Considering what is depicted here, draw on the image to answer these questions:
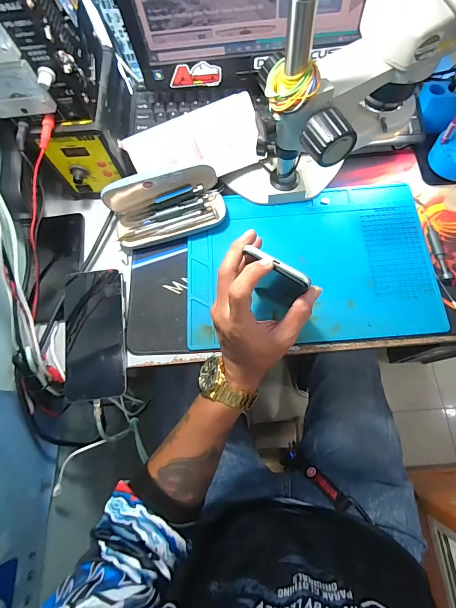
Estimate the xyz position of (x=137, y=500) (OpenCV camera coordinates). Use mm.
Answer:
(-92, 202, 381)

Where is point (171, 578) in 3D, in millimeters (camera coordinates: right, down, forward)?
(-53, 265, 364)

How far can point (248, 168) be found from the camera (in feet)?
1.619

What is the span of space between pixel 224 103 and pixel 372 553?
58.1cm

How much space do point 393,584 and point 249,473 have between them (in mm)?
257

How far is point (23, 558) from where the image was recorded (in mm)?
478

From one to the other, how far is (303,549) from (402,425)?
2.718ft

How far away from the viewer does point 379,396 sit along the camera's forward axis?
578 millimetres

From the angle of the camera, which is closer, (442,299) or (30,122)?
(30,122)

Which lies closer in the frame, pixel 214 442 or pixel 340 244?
pixel 214 442

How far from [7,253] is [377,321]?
1.443 feet

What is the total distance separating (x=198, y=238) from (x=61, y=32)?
276 mm

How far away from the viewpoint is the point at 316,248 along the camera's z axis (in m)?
0.470

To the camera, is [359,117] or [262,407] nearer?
[359,117]

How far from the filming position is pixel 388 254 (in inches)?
18.12

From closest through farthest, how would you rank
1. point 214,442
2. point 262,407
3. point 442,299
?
1. point 214,442
2. point 442,299
3. point 262,407

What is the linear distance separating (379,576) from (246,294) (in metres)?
0.323

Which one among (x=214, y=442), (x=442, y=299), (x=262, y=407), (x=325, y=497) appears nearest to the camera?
(x=214, y=442)

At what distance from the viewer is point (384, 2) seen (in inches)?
12.32

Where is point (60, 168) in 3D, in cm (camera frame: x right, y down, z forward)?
(-22.9, -19.0, 46.4)

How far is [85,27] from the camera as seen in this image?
38.8 cm

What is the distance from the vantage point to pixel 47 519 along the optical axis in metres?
0.527

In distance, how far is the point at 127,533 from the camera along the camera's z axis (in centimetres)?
36.7
